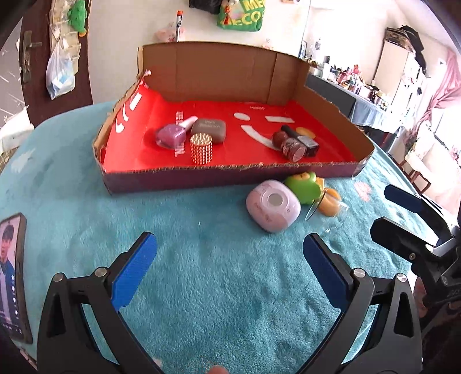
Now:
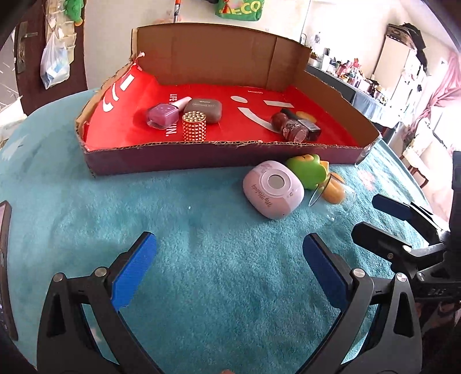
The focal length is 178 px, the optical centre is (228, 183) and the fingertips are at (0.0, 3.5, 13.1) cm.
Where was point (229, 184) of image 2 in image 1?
[234, 202]
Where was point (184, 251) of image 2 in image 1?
[196, 261]
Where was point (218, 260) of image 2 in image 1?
[225, 268]
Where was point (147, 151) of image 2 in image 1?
[161, 175]
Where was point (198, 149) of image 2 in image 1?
[206, 173]
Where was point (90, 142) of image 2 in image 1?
[107, 165]
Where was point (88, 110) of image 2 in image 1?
[103, 133]
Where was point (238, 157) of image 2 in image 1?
[241, 178]
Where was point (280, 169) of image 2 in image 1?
[279, 188]
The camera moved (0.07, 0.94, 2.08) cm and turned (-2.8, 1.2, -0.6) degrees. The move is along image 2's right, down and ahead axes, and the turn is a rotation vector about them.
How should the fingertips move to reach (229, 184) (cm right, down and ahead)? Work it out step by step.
In image 1: (234, 202)
Lens distortion: small
Corrected for the turn = (234, 202) rotated by (2.8, -1.2, 0.6) degrees = (230, 193)
Parallax in y = 193 - 184 = 9 px, too small to triangulate
Depth by eye ≈ 16.5 cm
Right of the camera = (x - centre x) × depth / focal length = (229 - 228) × 16.5 / 178 = 0.1 cm
Down from the camera = (y - centre y) × depth / focal length = (184 - 183) × 16.5 / 178 = 0.1 cm
Offset = (right, down, depth) - fingertips = (0.1, 0.1, 16.5) - (0.0, 3.5, 13.1) = (0.1, -3.4, 3.4) cm
Would the fingertips close on that exact spot? no
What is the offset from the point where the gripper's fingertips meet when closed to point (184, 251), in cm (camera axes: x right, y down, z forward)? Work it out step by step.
In image 1: (196, 261)
Lens distortion: small
Corrected for the turn = (196, 261) rotated by (2.8, -1.2, 0.6) degrees = (192, 251)
Parallax in x = 192 - 184 = 8 px, too small to triangulate
Depth by eye ≈ 11.7 cm
Right of the camera ≈ -3.1 cm
Down from the camera ≈ 4.8 cm
Offset = (right, down, depth) - fingertips = (-3.1, 4.8, 11.7) - (0.0, 3.5, 13.1) = (-3.1, 1.3, -1.4) cm
Would the fingertips close on that exact spot? maybe
